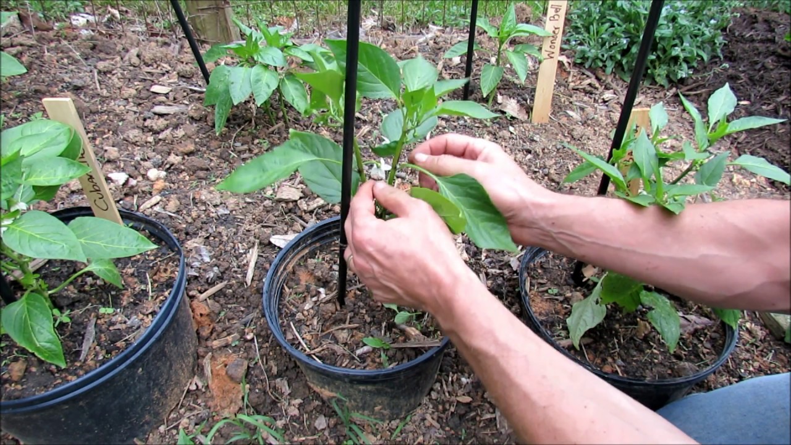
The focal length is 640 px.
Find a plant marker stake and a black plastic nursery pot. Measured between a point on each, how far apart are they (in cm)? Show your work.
Plant marker stake: pixel (85, 157), depth ≈ 78.2 cm
Black plastic nursery pot: pixel (625, 385), depth ≈ 80.1 cm
Difference across the image ≈ 71.8 cm
Depth difference = 80.1 - 78.2 = 1.9 cm
Straight-line distance = √(difference across the image² + depth difference²) = √(71.8² + 1.9²) = 71.8 cm
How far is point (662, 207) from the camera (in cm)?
72.0
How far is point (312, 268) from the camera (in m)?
0.888
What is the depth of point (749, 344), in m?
0.976
